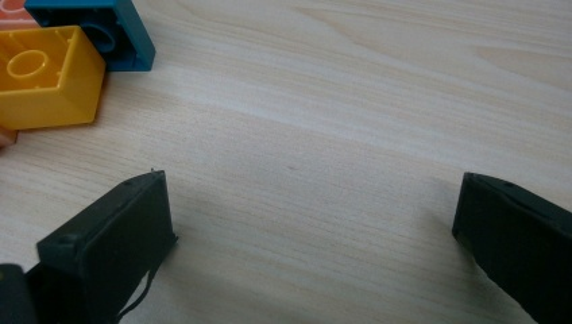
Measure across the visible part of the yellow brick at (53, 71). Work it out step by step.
Physical span ≈ 3.6 cm
Edge pixels: (53, 27), (53, 126)
Span in pixels = 126 - 27 = 99 px
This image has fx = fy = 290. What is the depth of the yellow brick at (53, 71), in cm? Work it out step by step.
Depth = focal length · physical span / span in pixels = 290 · 3.6 / 99 = 10.5 cm
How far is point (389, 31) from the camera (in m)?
0.140
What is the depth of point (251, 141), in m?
0.112
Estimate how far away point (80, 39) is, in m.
0.107
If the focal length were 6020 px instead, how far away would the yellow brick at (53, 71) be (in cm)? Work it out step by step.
Depth = focal length · physical span / span in pixels = 6020 · 3.6 / 99 = 218.9 cm
